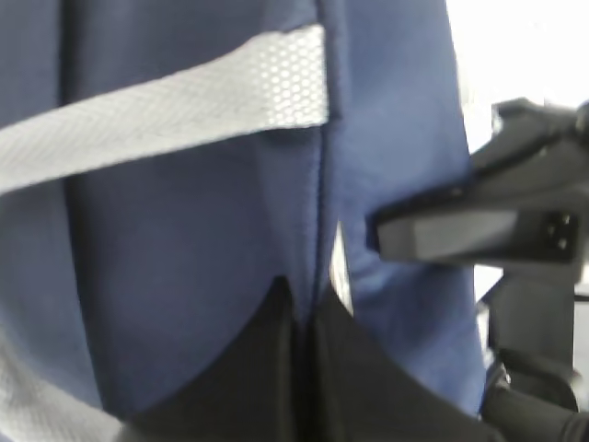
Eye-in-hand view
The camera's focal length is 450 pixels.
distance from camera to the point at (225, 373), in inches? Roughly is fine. 3 inches
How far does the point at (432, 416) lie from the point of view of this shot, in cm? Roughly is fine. 6 centimeters
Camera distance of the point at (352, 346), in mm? 83 millimeters
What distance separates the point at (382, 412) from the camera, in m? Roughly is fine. 0.06 meters
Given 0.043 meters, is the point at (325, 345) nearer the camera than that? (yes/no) no
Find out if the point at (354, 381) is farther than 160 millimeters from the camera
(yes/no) no
